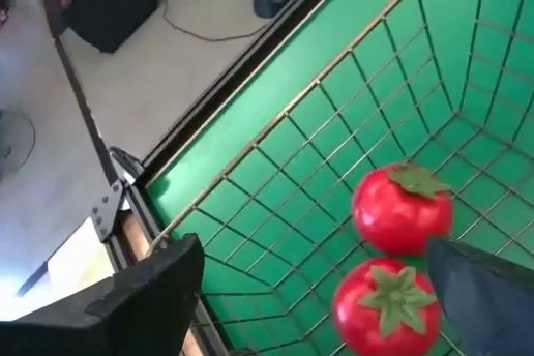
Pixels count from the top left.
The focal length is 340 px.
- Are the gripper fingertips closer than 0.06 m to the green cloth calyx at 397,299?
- no
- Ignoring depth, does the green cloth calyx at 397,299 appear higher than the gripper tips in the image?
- no
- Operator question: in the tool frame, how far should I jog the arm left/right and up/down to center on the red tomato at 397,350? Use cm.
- right by 5.6 cm; down by 10.4 cm
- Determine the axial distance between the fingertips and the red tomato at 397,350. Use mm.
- 59 mm
